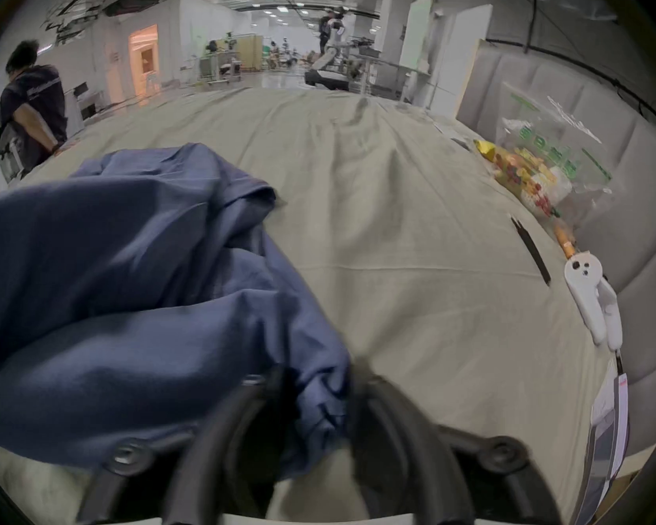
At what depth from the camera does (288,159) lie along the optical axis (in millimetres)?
232

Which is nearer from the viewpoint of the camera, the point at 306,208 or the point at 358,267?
the point at 358,267

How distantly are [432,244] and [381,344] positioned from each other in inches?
4.03

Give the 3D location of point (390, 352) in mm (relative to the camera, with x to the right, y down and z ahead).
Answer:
(35, 50, 117)

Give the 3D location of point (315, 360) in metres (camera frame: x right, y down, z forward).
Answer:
(-0.006, 0.047, 0.102)

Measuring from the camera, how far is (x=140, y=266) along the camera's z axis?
0.303 ft

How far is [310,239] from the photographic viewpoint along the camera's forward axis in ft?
0.525

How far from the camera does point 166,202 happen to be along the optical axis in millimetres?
113

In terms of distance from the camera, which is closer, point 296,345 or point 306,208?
point 296,345

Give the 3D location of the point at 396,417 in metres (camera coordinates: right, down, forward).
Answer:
(0.024, 0.052, 0.062)

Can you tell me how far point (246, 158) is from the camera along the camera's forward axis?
22.6 centimetres

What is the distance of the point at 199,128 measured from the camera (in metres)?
0.288

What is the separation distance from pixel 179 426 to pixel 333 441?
7.5 centimetres

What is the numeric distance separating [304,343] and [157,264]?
0.092 metres

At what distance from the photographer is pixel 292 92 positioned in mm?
528

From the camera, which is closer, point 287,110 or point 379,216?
point 379,216

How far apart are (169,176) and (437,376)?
10.31 inches

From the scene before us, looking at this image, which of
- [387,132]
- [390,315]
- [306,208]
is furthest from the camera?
[387,132]

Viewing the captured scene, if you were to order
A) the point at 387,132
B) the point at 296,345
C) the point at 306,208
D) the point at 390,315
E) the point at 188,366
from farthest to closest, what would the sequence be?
the point at 387,132
the point at 306,208
the point at 390,315
the point at 296,345
the point at 188,366

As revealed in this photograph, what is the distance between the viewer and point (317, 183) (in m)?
0.206

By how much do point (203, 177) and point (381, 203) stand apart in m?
0.158

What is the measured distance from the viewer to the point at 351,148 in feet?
0.897

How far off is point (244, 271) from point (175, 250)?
0.044 metres
